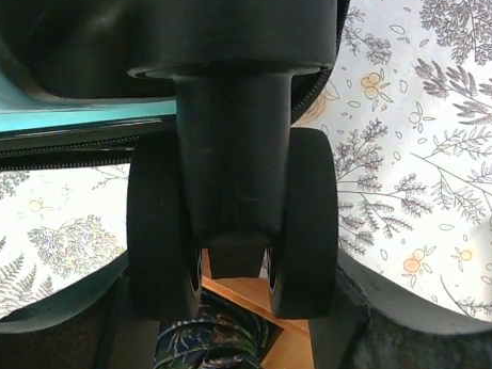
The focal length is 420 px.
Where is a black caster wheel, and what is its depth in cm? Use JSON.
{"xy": [302, 271], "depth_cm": 9.9}
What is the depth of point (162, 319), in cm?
10.5
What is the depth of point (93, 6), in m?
0.07
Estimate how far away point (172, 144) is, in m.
0.10
